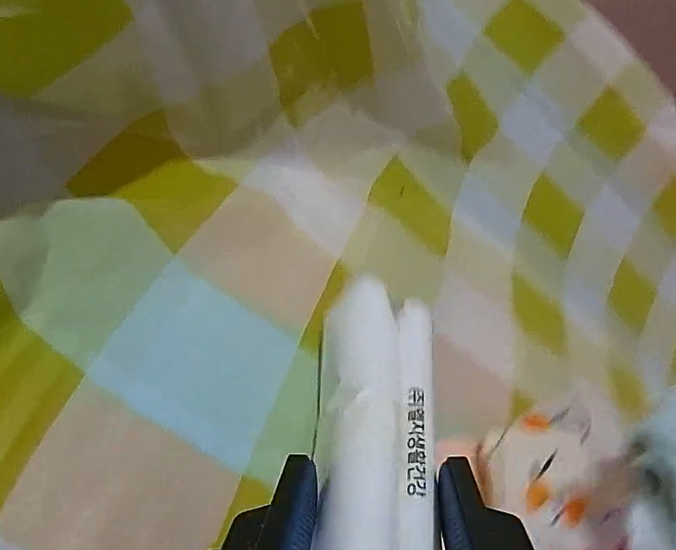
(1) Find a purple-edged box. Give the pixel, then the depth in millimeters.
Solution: The camera can't see the purple-edged box from here.
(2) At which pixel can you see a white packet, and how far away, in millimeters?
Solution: [383, 467], 120mm
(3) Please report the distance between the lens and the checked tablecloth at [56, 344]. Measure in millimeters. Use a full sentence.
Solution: From the viewpoint of this photo, the checked tablecloth at [56, 344] is 136mm away.
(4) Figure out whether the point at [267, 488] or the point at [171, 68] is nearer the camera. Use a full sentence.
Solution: Checking the point at [171, 68] against the point at [267, 488], the one with less depth is the point at [267, 488].
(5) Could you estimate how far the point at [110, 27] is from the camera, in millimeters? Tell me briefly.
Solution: The point at [110, 27] appears at a camera distance of 135mm.
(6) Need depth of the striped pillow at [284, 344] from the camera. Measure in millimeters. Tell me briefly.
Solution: This photo doesn't show any striped pillow.
